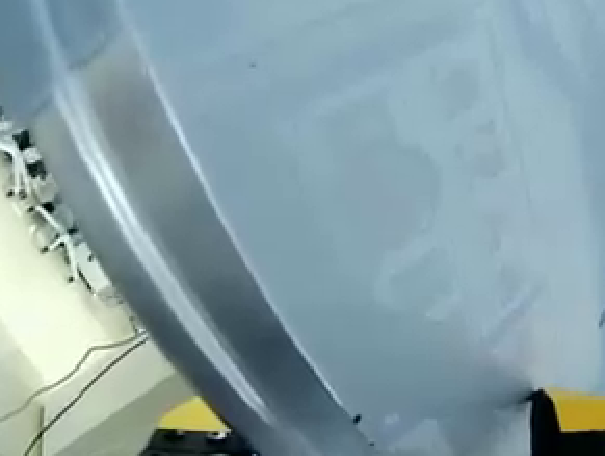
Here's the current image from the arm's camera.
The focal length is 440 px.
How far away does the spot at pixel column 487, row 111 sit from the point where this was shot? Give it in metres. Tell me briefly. I'd say 0.084 m.
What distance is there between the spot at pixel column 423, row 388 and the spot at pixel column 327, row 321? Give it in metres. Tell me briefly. That's roughly 0.030 m.
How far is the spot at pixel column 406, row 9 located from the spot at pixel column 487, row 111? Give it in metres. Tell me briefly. Roughly 0.028 m in a straight line.
